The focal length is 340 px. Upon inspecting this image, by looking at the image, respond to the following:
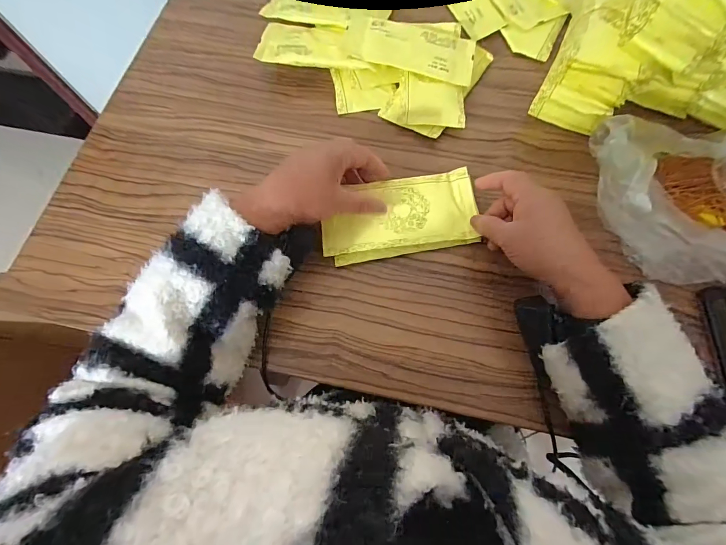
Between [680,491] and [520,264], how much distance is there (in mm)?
194

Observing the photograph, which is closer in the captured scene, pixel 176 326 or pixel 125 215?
pixel 176 326

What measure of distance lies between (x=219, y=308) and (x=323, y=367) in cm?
12.1

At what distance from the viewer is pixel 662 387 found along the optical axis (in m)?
0.245

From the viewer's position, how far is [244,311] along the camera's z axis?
0.969ft

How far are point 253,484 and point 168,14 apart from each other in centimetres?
68.0

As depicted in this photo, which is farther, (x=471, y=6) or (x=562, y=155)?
(x=471, y=6)

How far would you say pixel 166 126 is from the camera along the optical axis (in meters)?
0.456

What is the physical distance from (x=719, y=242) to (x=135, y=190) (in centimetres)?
63.4

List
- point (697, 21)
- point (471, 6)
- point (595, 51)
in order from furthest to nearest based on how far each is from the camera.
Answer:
1. point (471, 6)
2. point (595, 51)
3. point (697, 21)

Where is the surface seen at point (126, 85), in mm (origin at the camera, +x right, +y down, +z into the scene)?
(-337, -266, 486)

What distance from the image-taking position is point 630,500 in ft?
0.864

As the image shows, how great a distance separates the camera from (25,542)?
0.370 feet

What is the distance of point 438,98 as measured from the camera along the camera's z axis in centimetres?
43.0

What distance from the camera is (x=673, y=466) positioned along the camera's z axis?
24.3 cm

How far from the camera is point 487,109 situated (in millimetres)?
447

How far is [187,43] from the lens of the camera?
513 millimetres

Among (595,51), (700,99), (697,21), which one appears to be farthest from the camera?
(700,99)

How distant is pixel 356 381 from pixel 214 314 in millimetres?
149

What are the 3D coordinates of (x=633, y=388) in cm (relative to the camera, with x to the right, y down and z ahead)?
(20.0, 8.6, 25.0)

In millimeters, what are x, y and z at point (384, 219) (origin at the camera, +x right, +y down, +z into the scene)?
(24, -59, 377)

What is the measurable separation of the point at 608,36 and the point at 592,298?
0.964 feet

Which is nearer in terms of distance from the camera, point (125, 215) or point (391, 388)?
point (391, 388)
